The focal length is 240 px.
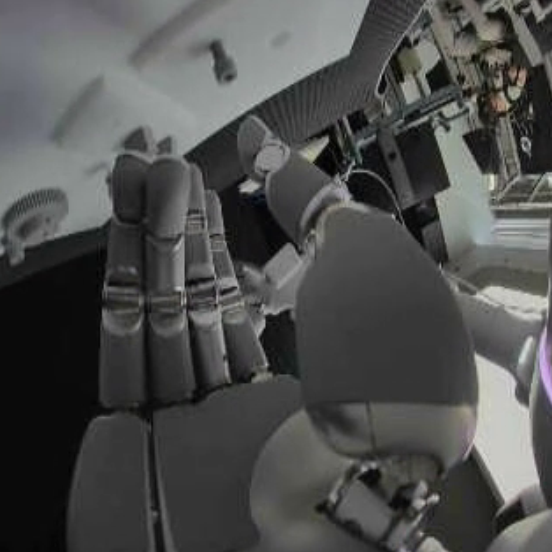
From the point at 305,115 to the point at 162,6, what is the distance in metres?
0.329

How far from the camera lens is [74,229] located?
228mm

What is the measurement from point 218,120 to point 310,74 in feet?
0.363

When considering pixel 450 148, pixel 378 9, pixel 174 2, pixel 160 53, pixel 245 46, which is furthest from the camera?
pixel 450 148

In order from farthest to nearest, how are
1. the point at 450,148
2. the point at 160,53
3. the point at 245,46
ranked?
the point at 450,148 > the point at 245,46 > the point at 160,53

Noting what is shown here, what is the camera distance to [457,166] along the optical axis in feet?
7.254

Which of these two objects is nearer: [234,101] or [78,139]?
[78,139]

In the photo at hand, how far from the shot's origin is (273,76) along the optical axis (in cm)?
18.0

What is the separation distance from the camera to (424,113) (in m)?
0.910

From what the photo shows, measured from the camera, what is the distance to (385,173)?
1.059m

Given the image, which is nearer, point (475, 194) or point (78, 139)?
point (78, 139)

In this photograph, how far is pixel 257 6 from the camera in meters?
0.092

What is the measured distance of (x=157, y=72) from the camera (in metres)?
0.104

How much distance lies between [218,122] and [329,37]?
12.5cm

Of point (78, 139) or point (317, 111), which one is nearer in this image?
point (78, 139)

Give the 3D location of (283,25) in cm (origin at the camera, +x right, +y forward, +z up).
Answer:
(0.6, 11.8, 12.9)

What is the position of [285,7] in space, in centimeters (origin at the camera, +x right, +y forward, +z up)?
(0.6, 10.2, 12.6)

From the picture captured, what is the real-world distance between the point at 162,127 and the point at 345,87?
0.291 m

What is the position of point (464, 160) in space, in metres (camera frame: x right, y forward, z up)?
(2.273, 2.149, 1.030)

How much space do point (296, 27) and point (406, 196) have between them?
1.111 meters

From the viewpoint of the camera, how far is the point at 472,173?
85.13 inches

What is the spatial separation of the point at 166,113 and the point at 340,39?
16.2cm

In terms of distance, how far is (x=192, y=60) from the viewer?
111 mm
